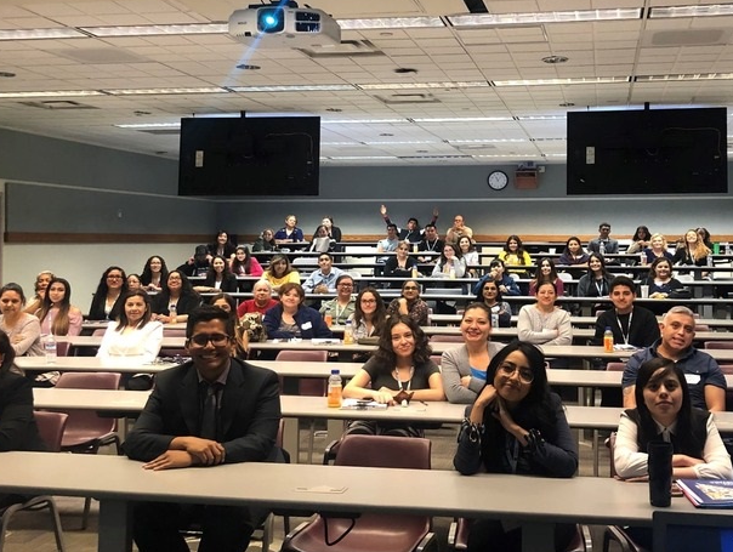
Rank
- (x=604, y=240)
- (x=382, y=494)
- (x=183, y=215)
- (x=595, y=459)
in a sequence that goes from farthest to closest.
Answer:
(x=183, y=215) > (x=604, y=240) > (x=595, y=459) > (x=382, y=494)

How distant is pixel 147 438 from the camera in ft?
10.9

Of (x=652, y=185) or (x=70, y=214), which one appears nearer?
(x=652, y=185)

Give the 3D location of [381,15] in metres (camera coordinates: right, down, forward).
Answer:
(0.11, -1.81, 5.73)

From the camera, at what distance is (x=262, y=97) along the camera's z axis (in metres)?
9.89

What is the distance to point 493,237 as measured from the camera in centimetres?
1820

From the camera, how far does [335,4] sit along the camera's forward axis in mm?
5382

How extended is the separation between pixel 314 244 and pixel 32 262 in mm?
4425

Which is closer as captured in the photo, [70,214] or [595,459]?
[595,459]

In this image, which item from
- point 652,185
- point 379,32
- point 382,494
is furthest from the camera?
point 652,185

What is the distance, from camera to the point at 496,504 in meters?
2.68

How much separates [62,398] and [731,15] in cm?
526

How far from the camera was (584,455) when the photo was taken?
6280 millimetres

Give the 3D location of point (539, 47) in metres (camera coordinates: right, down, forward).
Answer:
(1.50, -1.98, 7.10)

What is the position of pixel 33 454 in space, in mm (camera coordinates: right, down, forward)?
(-1316, 703, 3432)

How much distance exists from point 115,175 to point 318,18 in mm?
11563

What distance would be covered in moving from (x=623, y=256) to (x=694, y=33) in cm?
699

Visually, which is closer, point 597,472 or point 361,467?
point 361,467

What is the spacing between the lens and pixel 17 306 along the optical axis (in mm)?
6497

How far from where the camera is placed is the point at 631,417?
3293mm

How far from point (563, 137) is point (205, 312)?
425 inches

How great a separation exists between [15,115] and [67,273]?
3471 mm

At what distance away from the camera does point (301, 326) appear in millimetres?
7517
